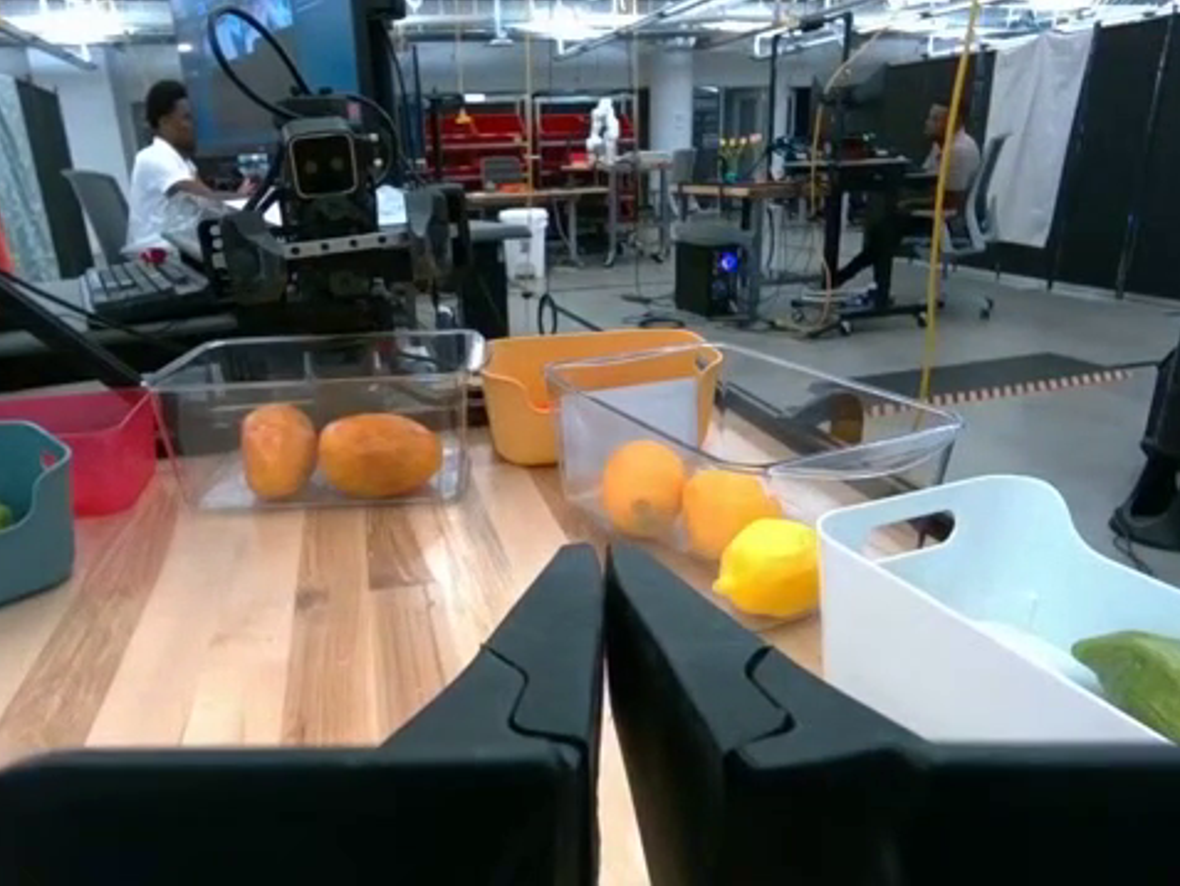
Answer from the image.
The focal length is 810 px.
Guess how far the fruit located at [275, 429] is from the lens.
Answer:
585 mm
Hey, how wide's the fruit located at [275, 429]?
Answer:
54 mm
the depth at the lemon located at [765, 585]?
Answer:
416 mm
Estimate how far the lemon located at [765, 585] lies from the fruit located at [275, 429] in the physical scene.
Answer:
359 mm
